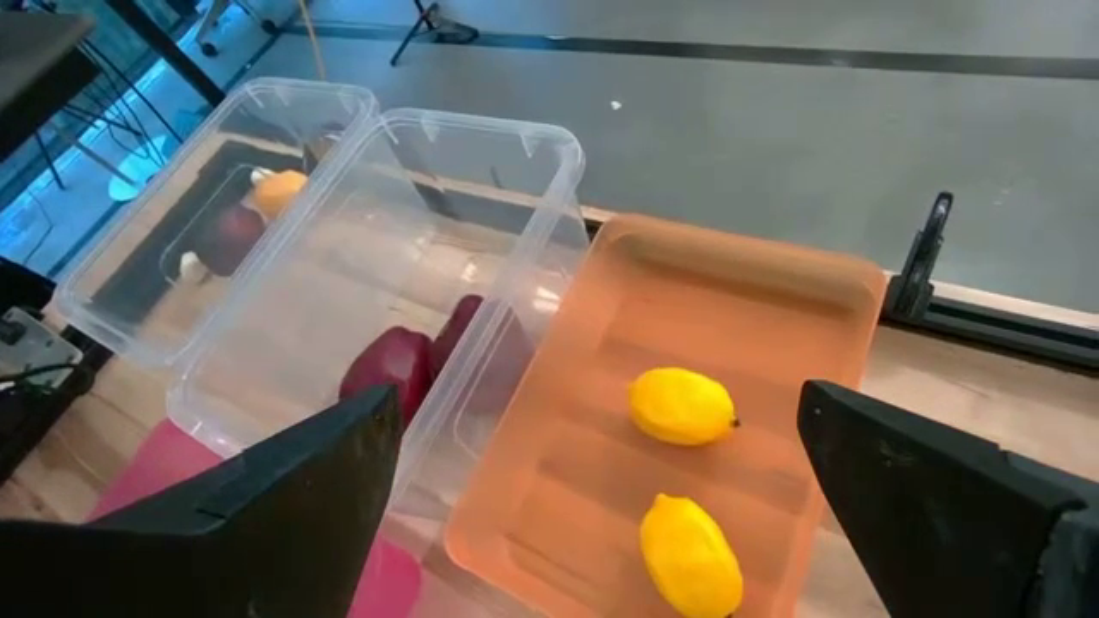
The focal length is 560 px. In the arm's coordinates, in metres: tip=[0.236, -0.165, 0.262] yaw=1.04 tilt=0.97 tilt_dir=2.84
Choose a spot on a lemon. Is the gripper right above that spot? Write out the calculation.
Lemon: pixel (692, 563)
Going straight down, the gripper lands at: (719, 571)
Error right in the picture ≈ -0.014 m
Error up in the picture ≈ 0.004 m
Picture right, in the arm's axes = (cos(yaw), sin(yaw)) = (cos(1.04), sin(1.04)) = (0.506, 0.862)
Picture up, in the arm's axes = (-sin(yaw), cos(yaw)) = (-0.862, 0.506)
Move = error right × picture right + error up × picture up = -0.014 × (0.506, 0.862) + 0.004 × (-0.862, 0.506) = (-0.011, -0.010) m
Target = tip + move = (0.236, -0.165) + (-0.011, -0.010) = (0.225, -0.175) m
Distance to move = √((-0.011)² + (-0.010)²) = 0.015 m
Lined up (within 0.02 m)? 0.015 < 0.02, so yes
